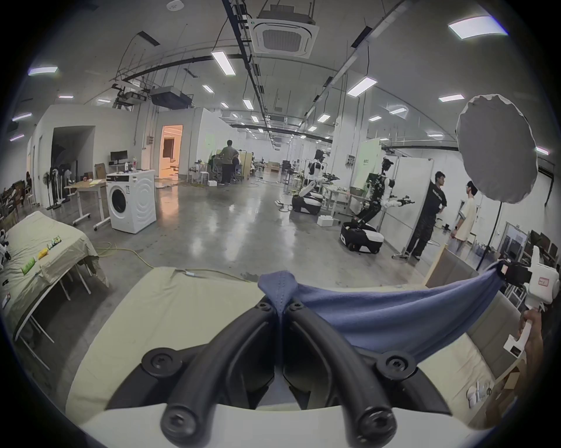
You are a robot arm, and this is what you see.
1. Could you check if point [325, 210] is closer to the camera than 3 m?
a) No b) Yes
a) No
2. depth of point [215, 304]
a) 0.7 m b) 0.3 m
a) 0.7 m
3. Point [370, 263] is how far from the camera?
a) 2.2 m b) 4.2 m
a) 2.2 m
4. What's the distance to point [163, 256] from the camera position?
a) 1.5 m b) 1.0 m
a) 1.5 m
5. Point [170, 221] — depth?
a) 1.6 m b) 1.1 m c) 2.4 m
c) 2.4 m
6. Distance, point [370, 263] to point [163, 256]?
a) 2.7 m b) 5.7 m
a) 2.7 m
